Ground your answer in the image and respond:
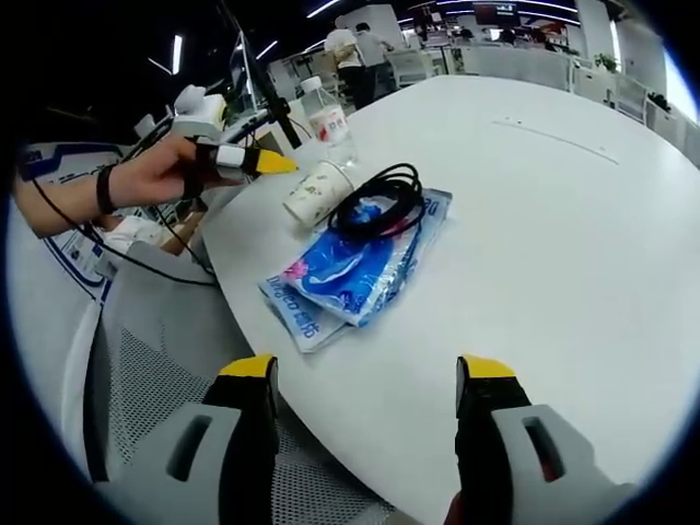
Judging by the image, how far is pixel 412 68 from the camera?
2.146 m

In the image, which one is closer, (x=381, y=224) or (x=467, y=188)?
(x=381, y=224)

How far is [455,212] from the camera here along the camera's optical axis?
24.4 cm

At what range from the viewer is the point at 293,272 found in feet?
0.776

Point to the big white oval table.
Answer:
(569, 241)

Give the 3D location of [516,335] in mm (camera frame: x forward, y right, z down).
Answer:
(143, 123, 62)

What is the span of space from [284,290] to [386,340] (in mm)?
113

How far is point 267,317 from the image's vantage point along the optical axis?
0.779 ft

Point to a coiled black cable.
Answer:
[377, 202]

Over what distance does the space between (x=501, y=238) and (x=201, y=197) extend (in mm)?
1967

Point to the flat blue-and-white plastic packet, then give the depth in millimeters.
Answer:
(356,268), 215 millimeters

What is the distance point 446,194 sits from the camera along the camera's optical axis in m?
0.228

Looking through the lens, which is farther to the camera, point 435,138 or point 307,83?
point 435,138

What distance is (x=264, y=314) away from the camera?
0.242 meters

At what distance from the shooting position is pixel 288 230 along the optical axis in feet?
1.081

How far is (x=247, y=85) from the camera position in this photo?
396mm

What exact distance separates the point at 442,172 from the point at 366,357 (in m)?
0.262

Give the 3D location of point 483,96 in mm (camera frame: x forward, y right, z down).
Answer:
(487, 364, -471)

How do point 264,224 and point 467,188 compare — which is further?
point 264,224

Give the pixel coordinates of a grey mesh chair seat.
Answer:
[142,416]
